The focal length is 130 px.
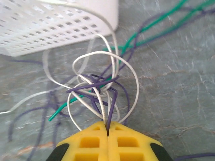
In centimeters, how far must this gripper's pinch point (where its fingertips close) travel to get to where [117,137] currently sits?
2.4

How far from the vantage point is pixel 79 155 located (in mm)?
59

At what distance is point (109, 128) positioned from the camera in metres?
0.08

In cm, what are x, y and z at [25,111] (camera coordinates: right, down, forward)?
(-11.3, 4.4, 17.6)

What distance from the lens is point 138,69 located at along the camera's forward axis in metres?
0.14

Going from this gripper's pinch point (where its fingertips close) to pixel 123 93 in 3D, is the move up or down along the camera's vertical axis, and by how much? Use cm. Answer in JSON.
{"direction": "up", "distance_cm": 2.0}

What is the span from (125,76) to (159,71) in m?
0.04

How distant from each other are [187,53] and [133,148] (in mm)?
112

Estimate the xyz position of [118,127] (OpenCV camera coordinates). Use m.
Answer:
(0.006, 0.030, 0.082)

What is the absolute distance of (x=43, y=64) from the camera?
19.9 cm

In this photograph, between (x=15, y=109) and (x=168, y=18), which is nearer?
(x=168, y=18)

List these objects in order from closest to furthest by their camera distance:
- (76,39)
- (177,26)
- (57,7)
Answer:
(57,7) → (177,26) → (76,39)

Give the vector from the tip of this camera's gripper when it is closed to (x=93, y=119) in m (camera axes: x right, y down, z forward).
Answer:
(-0.017, 0.007, 0.045)

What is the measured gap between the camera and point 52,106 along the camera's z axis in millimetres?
164

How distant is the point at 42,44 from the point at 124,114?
14.3 centimetres

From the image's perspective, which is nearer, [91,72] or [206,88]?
[206,88]

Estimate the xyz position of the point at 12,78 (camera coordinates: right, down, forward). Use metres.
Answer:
(-0.159, -0.002, 0.214)

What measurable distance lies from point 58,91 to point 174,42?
14.8cm

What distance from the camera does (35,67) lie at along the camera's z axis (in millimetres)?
203

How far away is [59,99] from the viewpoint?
0.537ft

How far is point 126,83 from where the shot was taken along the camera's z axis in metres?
0.14

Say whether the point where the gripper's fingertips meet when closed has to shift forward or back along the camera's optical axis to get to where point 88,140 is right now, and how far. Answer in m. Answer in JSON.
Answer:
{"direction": "back", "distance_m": 0.022}

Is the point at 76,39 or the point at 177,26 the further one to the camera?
the point at 76,39

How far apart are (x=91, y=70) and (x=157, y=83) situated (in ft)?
0.26

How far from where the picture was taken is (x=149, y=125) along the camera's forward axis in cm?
11.8

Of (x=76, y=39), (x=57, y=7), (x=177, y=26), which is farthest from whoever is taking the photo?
(x=76, y=39)

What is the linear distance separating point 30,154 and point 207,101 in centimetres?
18.9
